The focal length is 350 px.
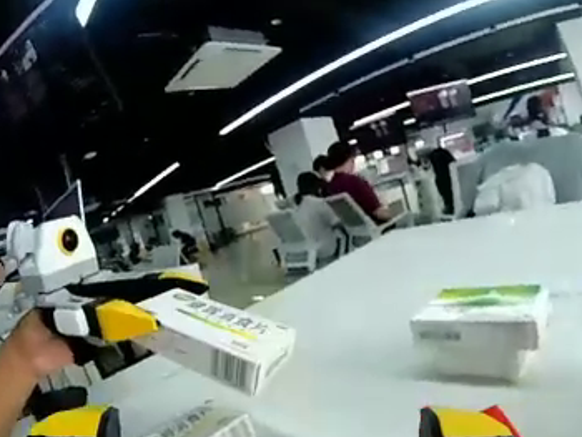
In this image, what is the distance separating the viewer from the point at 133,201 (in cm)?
512.3

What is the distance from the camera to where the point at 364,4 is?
323.7 centimetres

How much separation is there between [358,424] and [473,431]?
0.700ft

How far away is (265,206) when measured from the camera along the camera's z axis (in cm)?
550.2

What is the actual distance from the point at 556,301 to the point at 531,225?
1.410ft

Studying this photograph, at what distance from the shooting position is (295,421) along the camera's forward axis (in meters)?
0.289

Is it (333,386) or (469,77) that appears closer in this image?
(333,386)

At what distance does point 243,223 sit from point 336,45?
116.56 inches

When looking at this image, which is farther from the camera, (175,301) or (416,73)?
(416,73)

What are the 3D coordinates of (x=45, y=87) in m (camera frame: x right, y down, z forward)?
(-0.574, -0.335, 0.650)

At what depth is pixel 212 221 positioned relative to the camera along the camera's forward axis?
5.416m

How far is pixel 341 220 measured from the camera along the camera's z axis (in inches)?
106.78

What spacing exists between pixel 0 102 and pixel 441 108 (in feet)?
11.079

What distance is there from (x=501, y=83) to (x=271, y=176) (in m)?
4.152

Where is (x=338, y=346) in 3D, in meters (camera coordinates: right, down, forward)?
(0.063, 0.165, 0.433)

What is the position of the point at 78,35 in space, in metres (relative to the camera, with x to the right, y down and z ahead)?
(-0.453, -0.422, 0.598)

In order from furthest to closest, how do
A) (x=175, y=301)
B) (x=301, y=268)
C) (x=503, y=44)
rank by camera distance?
(x=503, y=44), (x=301, y=268), (x=175, y=301)

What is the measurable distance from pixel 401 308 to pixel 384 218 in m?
2.018

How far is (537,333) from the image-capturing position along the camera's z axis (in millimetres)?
217

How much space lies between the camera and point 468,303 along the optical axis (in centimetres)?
29.4

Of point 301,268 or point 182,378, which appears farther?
point 301,268

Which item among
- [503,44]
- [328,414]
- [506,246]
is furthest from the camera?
[503,44]

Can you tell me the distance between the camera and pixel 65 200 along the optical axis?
740mm
